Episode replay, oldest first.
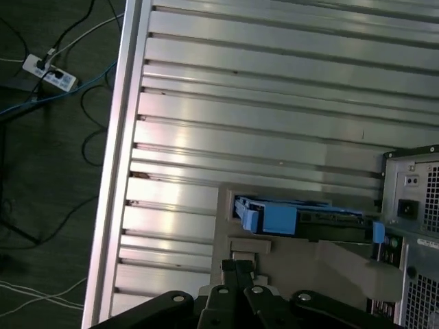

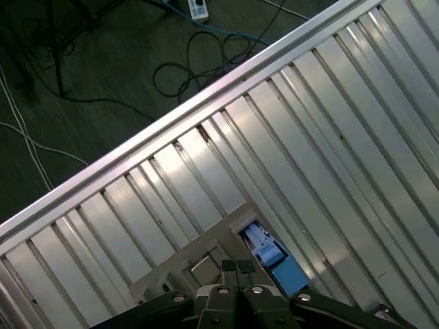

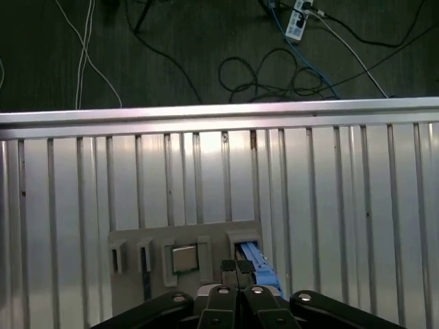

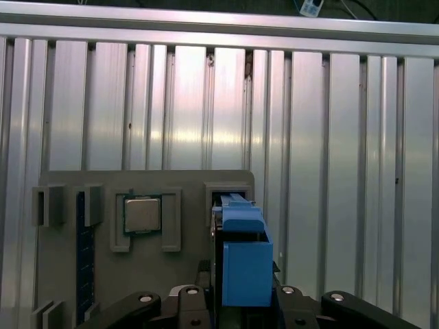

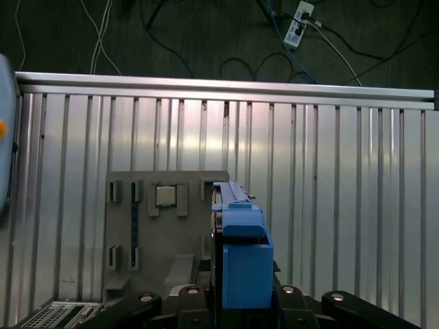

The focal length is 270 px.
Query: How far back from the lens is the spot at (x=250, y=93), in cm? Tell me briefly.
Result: It's 49.0 centimetres away.
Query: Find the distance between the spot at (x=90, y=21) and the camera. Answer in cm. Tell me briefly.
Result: Around 133.2 centimetres.
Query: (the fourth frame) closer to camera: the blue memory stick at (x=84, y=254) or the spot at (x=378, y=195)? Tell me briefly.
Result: The blue memory stick at (x=84, y=254) is in front.
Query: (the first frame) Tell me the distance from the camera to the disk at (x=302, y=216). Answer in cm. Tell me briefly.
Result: 22.4 centimetres.
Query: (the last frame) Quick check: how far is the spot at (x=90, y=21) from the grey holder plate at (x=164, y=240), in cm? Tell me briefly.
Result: Estimated: 133.3 centimetres.
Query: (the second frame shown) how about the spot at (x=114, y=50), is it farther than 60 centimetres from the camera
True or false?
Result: True
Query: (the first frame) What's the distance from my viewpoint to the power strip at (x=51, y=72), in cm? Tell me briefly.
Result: Depth: 119.4 centimetres.
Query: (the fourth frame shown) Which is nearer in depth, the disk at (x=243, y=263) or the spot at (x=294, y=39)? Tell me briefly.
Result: The disk at (x=243, y=263) is nearer.
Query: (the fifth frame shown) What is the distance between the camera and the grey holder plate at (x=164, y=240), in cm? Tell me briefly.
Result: I'd say 45.9 centimetres.
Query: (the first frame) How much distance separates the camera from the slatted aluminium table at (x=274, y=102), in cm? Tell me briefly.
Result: Roughly 38.8 centimetres from the viewpoint.
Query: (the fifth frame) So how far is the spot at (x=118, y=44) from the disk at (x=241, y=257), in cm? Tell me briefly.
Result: About 146.1 centimetres, straight-line.
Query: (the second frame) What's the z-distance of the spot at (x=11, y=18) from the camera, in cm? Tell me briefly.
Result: Looks like 120.2 centimetres.
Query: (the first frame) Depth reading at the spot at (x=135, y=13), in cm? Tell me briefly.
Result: 38.6 centimetres, roughly.
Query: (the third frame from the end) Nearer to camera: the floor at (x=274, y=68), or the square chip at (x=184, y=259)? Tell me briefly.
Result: Looks like the square chip.
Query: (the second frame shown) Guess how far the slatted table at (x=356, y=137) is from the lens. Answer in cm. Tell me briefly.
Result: About 39.0 centimetres.
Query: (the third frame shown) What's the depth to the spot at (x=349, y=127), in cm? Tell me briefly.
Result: It's 39.0 centimetres away.
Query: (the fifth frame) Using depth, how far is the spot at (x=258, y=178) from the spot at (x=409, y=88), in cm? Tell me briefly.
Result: 134.7 centimetres or so.
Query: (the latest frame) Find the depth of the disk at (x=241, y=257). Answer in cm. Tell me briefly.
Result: 11.1 centimetres.
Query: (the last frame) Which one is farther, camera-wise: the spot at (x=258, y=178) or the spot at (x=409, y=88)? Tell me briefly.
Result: That would be the spot at (x=409, y=88).
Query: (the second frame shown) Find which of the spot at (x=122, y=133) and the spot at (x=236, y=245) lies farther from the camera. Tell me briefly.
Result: Looks like the spot at (x=122, y=133).
